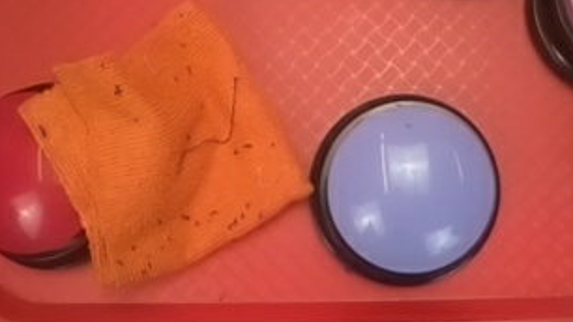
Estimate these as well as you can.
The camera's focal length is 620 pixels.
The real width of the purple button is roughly 79 mm.
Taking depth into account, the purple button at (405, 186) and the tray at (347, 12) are 94 mm apart.
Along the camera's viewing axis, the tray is 297 mm out.
